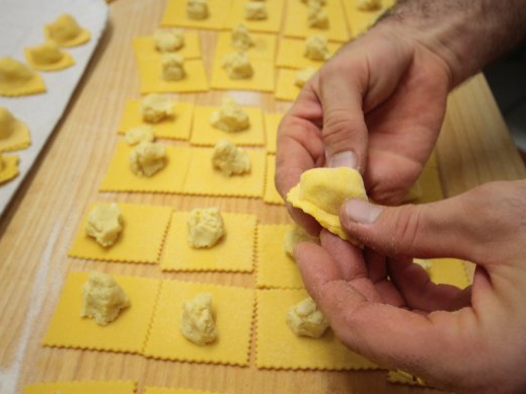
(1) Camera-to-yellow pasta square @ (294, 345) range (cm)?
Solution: 31.4
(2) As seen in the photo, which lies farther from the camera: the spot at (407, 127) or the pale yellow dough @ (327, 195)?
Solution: spot at (407, 127)
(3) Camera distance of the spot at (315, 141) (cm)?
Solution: 33.3
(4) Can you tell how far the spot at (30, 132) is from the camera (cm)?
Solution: 41.7
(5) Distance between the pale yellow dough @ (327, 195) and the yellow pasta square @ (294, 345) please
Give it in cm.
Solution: 8.5
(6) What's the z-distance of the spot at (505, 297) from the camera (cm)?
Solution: 22.4
